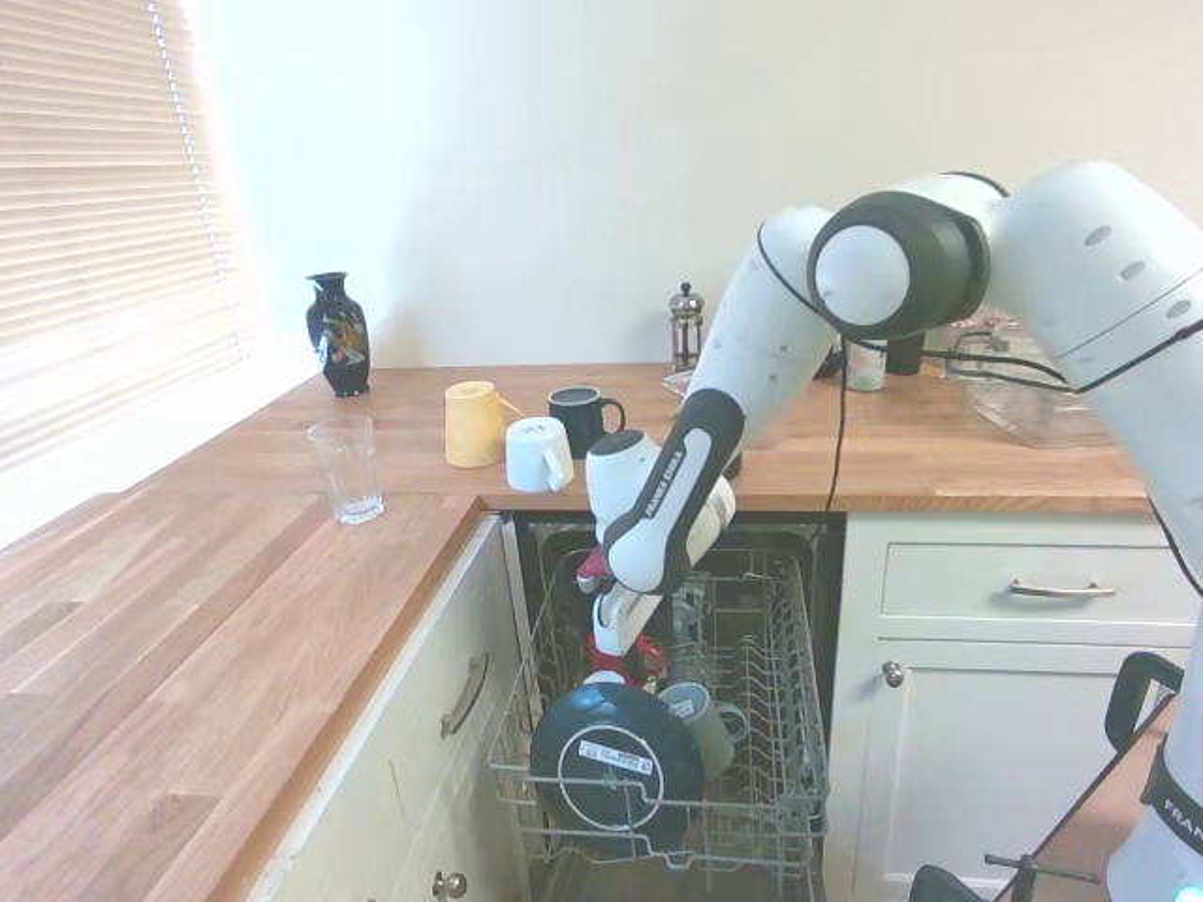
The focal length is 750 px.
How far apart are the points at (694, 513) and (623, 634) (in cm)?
24.8
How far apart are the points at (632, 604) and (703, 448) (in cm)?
30.7
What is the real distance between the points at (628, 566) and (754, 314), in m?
0.291
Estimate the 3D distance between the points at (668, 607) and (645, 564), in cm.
29.6
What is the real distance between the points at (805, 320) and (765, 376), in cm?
6.3
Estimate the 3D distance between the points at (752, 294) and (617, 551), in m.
0.301
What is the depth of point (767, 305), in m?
0.645
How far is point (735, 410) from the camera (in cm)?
68.2
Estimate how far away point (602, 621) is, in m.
0.894
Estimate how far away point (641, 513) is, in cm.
75.9
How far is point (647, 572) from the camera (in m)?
0.773
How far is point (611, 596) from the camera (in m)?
0.907
